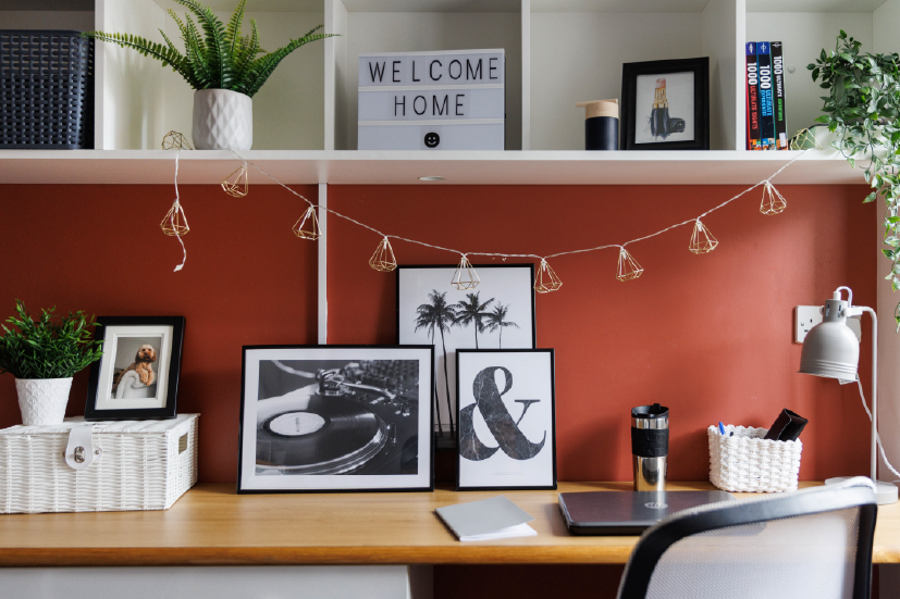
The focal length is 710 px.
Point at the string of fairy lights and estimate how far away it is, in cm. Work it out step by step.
Pixel: (465, 266)
Opposite edges: (169, 214), (783, 210)
Size in pixels = sqrt((783 - 169)**2 + (214 - 210)**2) = 614 px
Real size ~ 144.3 cm
Depth = focal length * real size / size in pixels = 710 * 144.3 / 614 = 166.9 cm
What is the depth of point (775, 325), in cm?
169.1
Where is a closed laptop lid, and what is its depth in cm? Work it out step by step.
Pixel: (627, 509)
Opposite edges: (564, 515), (736, 498)
Size in pixels = sqrt((736 - 564)**2 + (515 - 498)**2) = 173 px
Real size ~ 33.7 cm
Depth = focal length * real size / size in pixels = 710 * 33.7 / 173 = 138.3 cm
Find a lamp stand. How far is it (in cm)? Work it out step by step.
Pixel: (880, 485)
Opposite edges: (867, 309), (878, 504)
Size in pixels = sqrt((878 - 867)**2 + (504 - 309)**2) = 195 px
Real size ~ 41.4 cm
Depth = focal length * real size / size in pixels = 710 * 41.4 / 195 = 150.7 cm
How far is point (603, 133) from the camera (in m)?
1.453
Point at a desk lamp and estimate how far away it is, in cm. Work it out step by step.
Pixel: (843, 366)
Opposite edges: (828, 299), (878, 503)
Size in pixels = sqrt((878 - 828)**2 + (503 - 299)**2) = 210 px
Real size ~ 43.1 cm
Depth = focal length * real size / size in pixels = 710 * 43.1 / 210 = 145.7 cm
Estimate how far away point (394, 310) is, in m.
1.680
